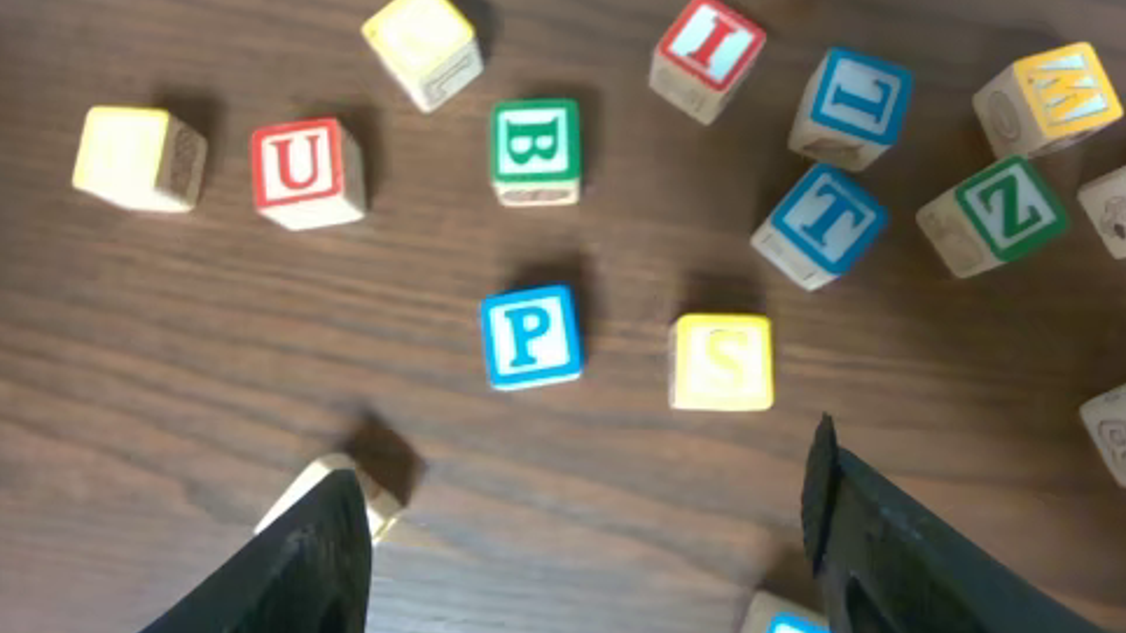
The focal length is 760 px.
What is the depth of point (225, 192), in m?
0.292
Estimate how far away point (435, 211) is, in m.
0.289
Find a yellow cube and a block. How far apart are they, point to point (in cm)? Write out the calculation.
Yellow cube: pixel (723, 342), depth: about 24.6 cm
Block: pixel (706, 52), depth: about 26.8 cm
Gap across the image: about 10.0 cm
Depth gap = 26.8 - 24.6 = 2.2 cm
Distance = sqrt(gap across the image^2 + depth gap^2) = sqrt(10.0^2 + 2.2^2) = 10.2 cm
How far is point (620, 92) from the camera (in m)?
0.298
